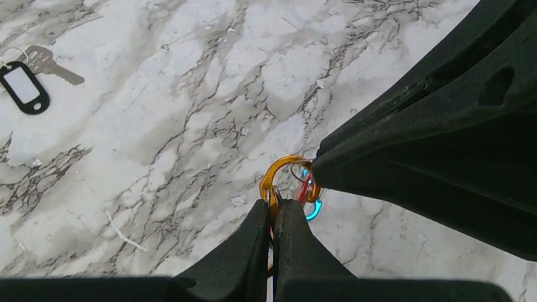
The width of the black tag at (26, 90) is 2.2 cm.
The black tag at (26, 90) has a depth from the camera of 29.5 cm.
